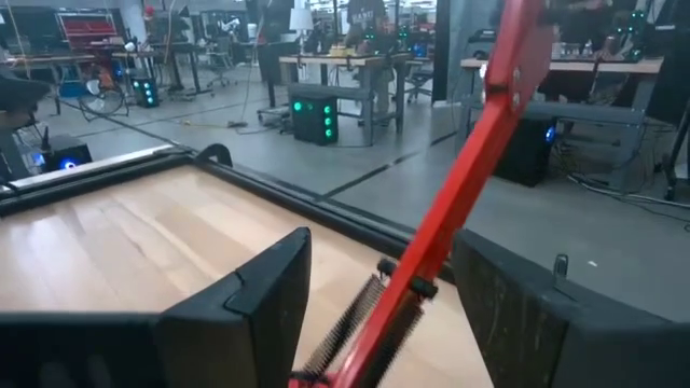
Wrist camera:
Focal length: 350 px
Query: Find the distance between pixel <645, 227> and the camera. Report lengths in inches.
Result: 75 in
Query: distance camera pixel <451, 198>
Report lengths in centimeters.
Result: 17 cm
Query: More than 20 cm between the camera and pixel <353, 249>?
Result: yes
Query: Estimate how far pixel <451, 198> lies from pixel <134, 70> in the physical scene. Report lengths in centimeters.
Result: 573 cm
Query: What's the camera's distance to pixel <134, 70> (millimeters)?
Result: 4778 mm
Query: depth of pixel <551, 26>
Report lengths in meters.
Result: 0.18 m
